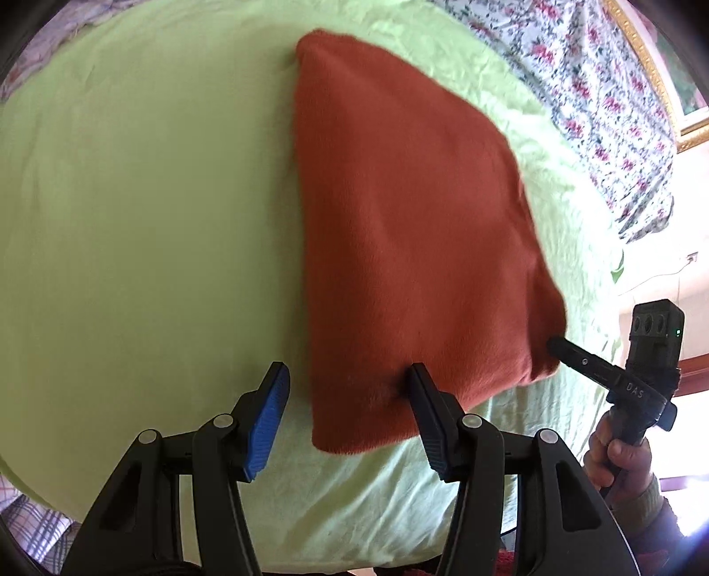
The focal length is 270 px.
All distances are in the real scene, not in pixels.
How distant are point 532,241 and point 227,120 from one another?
286mm

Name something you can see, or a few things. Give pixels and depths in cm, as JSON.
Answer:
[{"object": "folded rust-red garment", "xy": [412, 231], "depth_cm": 15.6}, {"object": "green sheet", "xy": [141, 212], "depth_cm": 11.8}]

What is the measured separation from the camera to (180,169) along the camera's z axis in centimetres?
13.2

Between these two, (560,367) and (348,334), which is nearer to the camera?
(348,334)

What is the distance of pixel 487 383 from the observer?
15.6 cm

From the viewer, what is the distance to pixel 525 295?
201 millimetres

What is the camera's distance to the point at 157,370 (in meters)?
0.111

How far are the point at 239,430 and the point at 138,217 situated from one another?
0.131 m

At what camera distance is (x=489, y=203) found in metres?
0.203

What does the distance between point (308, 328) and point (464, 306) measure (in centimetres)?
9.6

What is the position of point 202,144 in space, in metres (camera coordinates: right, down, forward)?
(-0.097, -0.099, 0.140)

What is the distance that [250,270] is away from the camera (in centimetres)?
14.4

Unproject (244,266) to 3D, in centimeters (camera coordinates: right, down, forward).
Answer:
(-5.8, -1.6, 14.3)

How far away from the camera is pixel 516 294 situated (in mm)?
190

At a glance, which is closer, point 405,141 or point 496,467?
point 496,467

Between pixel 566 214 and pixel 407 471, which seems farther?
pixel 566 214

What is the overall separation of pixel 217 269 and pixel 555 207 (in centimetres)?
46.0

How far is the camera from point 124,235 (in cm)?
11.2
